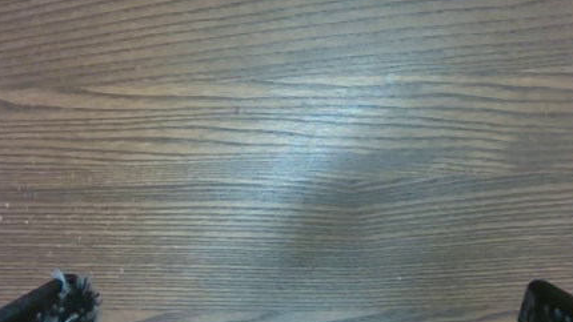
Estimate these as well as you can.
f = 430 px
Prompt: Estimate the camera's range to the point at 205,178. No need to be exact.
Response: 0.31 m.

Prompt: Give the depth of the point at 317,128 relative to the camera. No need to be exact.
Response: 0.30 m.

Prompt: Camera distance of the point at 469,88? No need to be exact.
Response: 0.29 m.

Prompt: Next, the distance between the point at 504,169 and the point at 469,88. No need to be exact.
Response: 0.06 m.

Prompt: The point at 467,115 — depth? No need to be exact.
Response: 0.29 m.

Prompt: In this picture, how far from the camera is the point at 404,284? No need to be exact.
Response: 0.30 m.

Prompt: Estimate the distance between the camera and the point at 100,301. No need to be exact.
Response: 0.32 m.

Prompt: What's the camera's distance to the point at 504,169? No need to be exact.
Response: 0.29 m.

